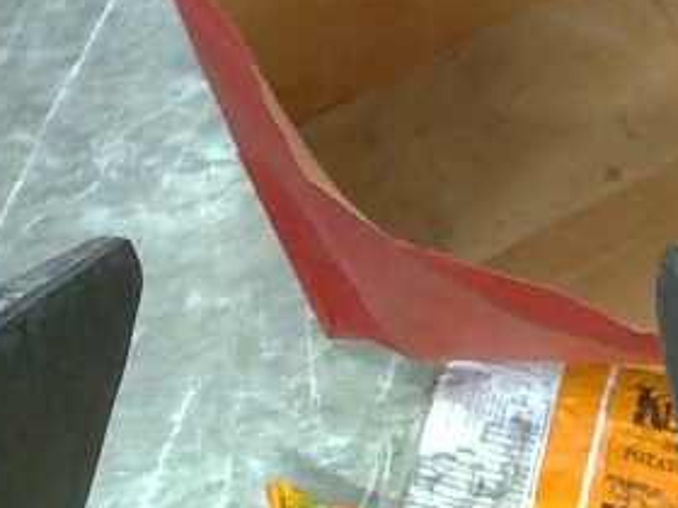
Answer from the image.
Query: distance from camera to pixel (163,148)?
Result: About 0.513 m from the camera.
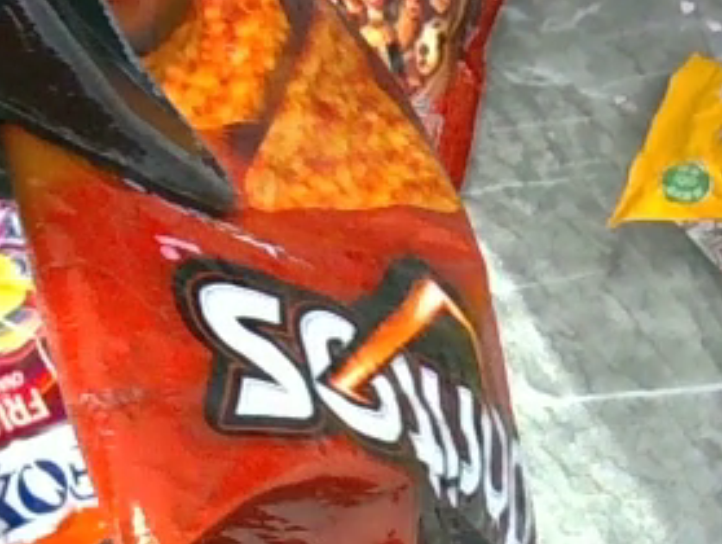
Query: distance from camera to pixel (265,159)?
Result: About 0.195 m from the camera.
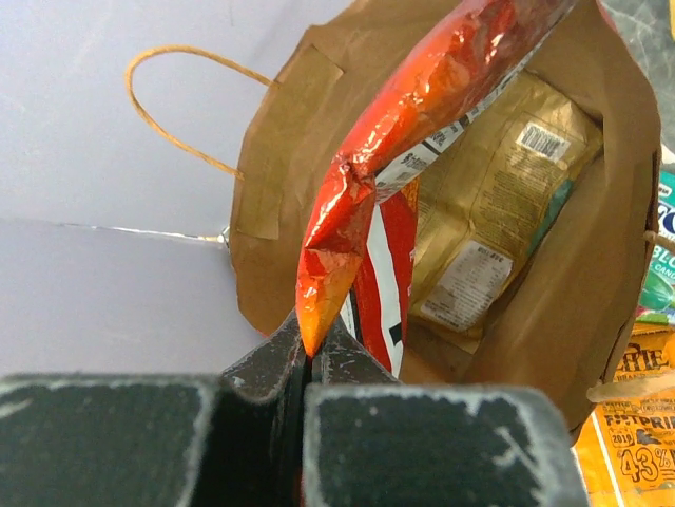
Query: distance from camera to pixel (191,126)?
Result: About 0.480 m from the camera.
